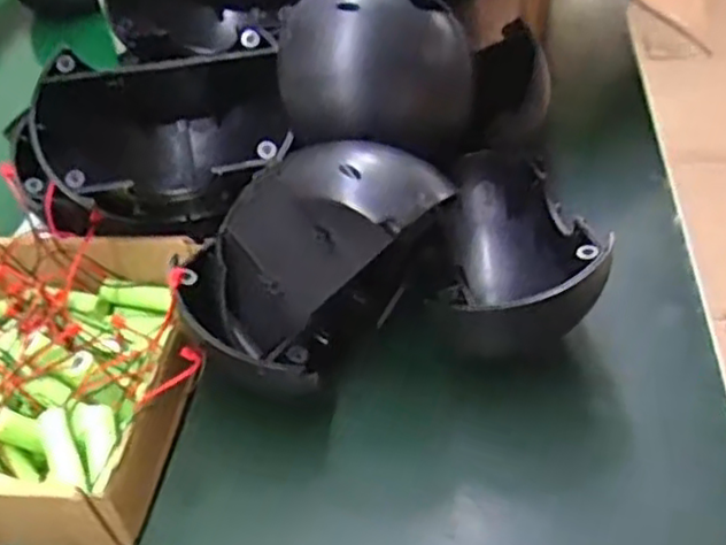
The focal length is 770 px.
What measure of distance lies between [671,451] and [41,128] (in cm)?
34.6

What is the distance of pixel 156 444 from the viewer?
1.110 feet

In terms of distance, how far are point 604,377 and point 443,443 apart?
92 millimetres

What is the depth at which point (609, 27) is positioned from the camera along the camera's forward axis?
739mm

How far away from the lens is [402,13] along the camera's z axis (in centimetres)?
38.5

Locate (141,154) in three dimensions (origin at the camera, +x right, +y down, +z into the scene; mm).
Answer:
(-129, -68, 443)

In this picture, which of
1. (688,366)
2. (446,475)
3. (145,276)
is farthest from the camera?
(145,276)

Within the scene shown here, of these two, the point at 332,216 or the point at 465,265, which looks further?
the point at 465,265

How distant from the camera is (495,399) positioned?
379 mm

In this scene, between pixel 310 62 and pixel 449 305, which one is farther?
pixel 310 62

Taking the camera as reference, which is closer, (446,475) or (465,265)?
(446,475)

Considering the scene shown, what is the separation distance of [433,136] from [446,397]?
0.139 meters

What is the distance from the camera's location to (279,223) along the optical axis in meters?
0.343

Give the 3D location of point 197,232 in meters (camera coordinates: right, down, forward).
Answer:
(-0.091, -0.022, 0.418)

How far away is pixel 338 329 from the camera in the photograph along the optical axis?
40.6 cm

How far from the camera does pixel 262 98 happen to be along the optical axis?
43.1 cm

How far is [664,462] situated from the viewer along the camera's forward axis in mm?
355

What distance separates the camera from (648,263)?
45.6cm

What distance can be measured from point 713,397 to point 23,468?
0.334 metres

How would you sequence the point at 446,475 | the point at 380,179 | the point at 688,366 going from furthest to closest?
the point at 688,366, the point at 446,475, the point at 380,179

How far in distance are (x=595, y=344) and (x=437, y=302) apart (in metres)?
0.115

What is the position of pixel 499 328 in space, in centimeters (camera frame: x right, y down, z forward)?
(6.1, 2.5, 34.4)

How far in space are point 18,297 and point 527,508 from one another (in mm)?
290
